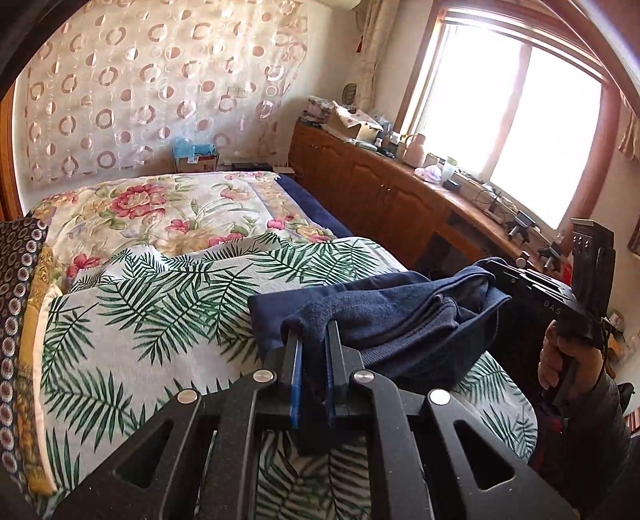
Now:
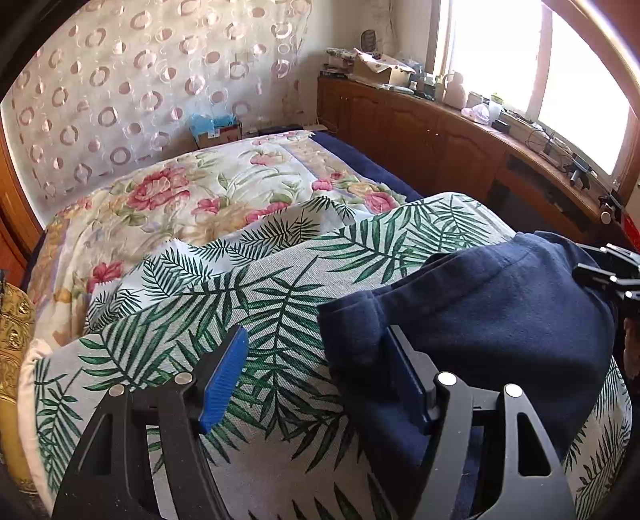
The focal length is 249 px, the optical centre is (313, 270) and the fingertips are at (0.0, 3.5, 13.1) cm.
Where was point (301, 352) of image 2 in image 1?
[234, 306]
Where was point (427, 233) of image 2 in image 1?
[326, 260]
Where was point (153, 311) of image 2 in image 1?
[154, 276]
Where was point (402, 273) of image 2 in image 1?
[300, 279]
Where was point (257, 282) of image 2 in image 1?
[216, 271]
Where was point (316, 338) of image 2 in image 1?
[244, 302]
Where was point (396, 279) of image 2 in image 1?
[295, 281]
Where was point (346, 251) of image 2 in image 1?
[269, 263]
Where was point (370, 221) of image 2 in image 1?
[289, 249]
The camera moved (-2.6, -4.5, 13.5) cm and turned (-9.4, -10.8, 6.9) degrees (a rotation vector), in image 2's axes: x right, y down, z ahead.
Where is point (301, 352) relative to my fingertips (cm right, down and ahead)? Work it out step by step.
Same point in image 1: (234, 306)
Lens distortion: small
With the camera's turn undone = (234, 306) rotated by (9.4, 10.8, -6.9) degrees = (286, 270)
Disparity in y = 270 − 352 = -82 px
Pixels from centre = 270 − 270 = 0 px
Depth = (focal length × move down − pixels from centre × move ahead) / disparity = (249 × (-4.5) − 0 × 13.5) / (-82) = (-1120.5 − 0) / (-82) = -1120.5 / (-82) = 13.7 cm
Right of the camera ≈ -0.7 cm
Down from the camera ≈ 4.7 cm
Offset = (right, down, depth) − fingertips = (-0.7, 4.7, 13.7) − (0.0, 3.5, 13.1) = (-0.7, 1.2, 0.6) cm
Is that point where the fingertips would close? maybe
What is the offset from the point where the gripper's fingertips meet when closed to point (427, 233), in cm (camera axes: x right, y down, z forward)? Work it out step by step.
Same point in image 1: (326, 260)
Lens distortion: too large to triangulate
Depth ≈ 21.1 cm
Right of the camera ≈ 10.5 cm
Down from the camera ≈ -3.4 cm
Offset = (right, down, depth) − fingertips = (10.5, -3.4, 21.1) − (0.0, 3.5, 13.1) = (10.5, -6.9, 8.0) cm
Is that point where the fingertips would close? no
